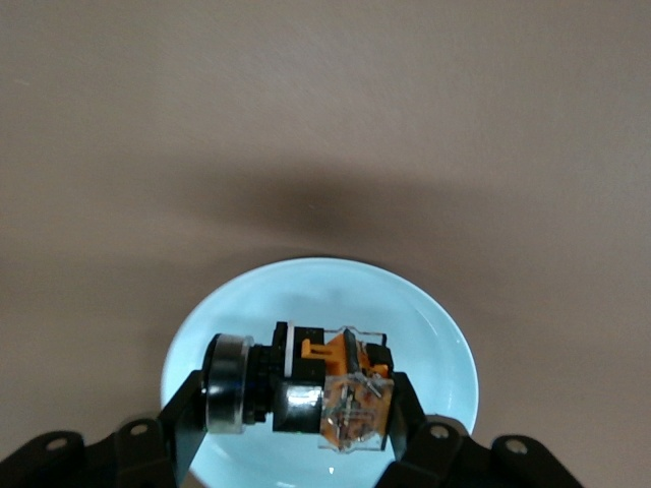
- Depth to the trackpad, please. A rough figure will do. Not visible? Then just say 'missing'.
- missing
